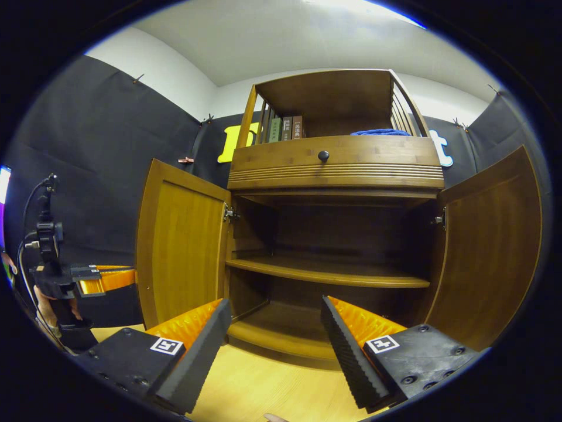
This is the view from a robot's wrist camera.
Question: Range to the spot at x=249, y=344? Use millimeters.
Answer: 483 mm

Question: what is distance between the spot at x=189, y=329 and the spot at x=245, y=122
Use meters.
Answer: 0.668 m

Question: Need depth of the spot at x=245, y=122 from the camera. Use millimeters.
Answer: 583 mm

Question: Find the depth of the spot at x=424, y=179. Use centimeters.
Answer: 31.4 cm

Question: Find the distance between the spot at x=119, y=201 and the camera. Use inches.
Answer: 25.9 in

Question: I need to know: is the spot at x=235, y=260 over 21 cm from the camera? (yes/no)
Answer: yes

